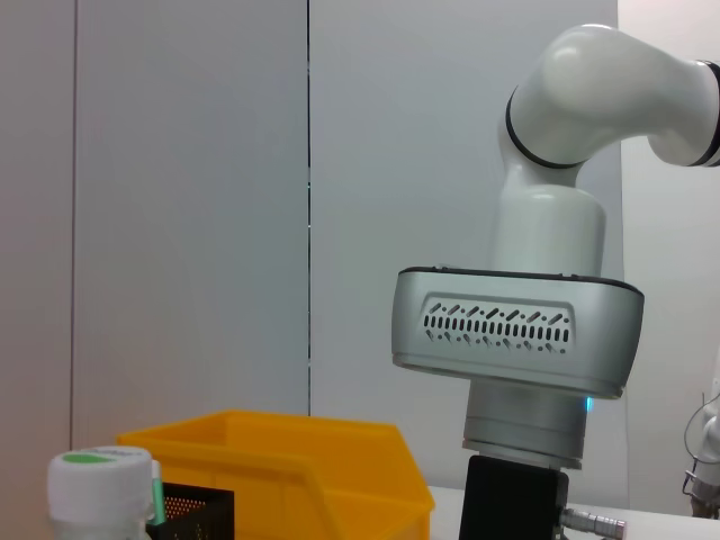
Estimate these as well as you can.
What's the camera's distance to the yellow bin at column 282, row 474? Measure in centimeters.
Roughly 47.5 centimeters.
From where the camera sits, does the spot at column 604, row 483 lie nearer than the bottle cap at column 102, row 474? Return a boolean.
False
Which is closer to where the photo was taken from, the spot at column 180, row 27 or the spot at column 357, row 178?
The spot at column 180, row 27.
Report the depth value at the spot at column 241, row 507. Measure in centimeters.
Roughly 49.7 centimeters.
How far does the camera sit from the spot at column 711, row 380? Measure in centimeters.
Roughly 202.1 centimeters.
